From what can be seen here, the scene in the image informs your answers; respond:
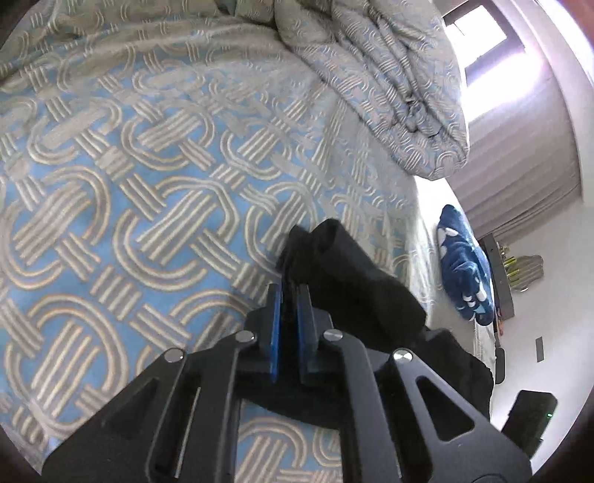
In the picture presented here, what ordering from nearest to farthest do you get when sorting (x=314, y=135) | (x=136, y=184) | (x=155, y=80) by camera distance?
1. (x=136, y=184)
2. (x=155, y=80)
3. (x=314, y=135)

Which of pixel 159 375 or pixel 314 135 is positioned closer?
pixel 159 375

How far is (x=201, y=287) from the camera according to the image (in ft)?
0.387

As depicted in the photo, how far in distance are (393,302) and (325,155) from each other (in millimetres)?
186

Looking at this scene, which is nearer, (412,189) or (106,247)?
(106,247)

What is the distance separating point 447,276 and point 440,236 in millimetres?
108

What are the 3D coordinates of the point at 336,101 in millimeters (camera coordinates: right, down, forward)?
(98, -269, 390)

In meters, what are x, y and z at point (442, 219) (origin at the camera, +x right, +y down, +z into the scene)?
(0.363, -0.040, 0.445)

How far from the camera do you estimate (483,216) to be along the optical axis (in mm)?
1815

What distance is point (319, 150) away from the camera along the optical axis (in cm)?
25.3

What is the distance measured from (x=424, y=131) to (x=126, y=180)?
0.557m

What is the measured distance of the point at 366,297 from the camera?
0.427 feet

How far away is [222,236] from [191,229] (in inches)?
0.79

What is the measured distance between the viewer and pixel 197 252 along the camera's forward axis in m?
0.125

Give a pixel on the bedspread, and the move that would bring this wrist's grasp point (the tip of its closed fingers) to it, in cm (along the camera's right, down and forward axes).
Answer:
[149,186], offset (-8.5, -6.6, -1.1)

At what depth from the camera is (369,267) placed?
14.0 centimetres

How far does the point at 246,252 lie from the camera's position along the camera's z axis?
145 millimetres

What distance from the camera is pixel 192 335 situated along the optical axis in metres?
0.104
